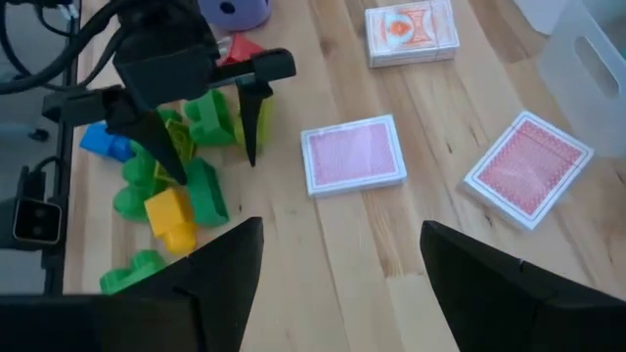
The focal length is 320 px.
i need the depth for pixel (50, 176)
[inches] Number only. 14
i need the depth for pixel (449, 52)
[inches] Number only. 13
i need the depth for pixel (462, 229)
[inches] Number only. 11
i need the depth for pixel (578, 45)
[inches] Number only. 10
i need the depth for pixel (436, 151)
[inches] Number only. 12
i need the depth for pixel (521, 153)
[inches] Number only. 11
